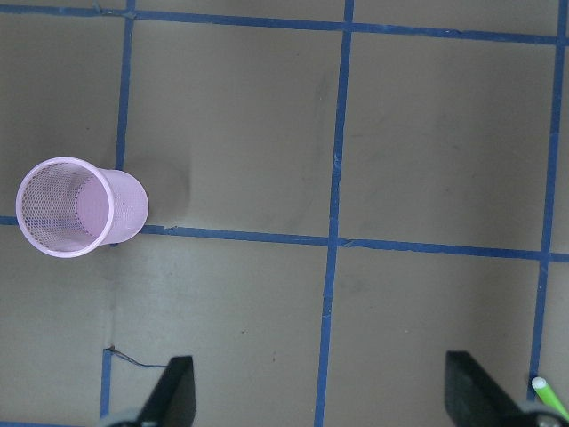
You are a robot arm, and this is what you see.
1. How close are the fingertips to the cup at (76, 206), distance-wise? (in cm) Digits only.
39.9
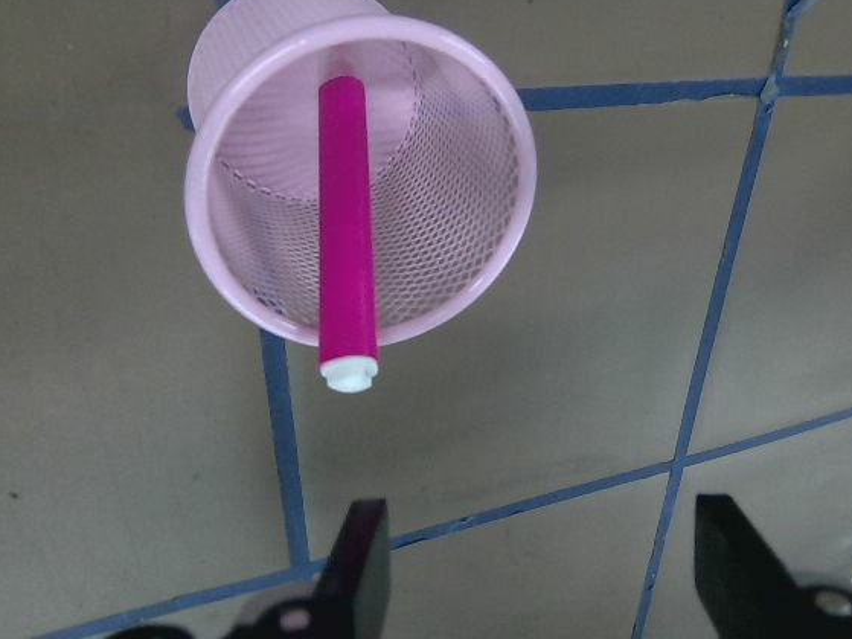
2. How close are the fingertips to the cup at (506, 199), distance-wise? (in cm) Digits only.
9.1
